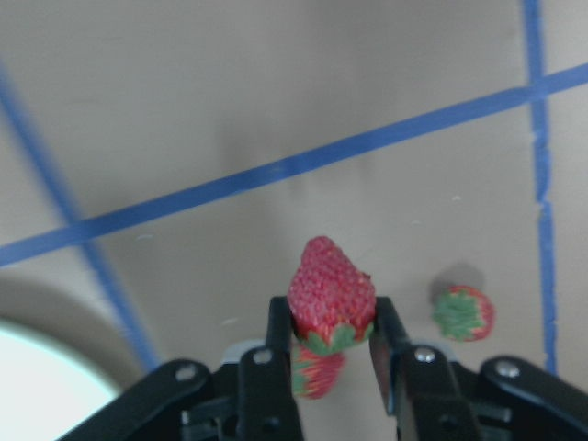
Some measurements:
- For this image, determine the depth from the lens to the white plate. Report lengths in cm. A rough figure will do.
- 23cm
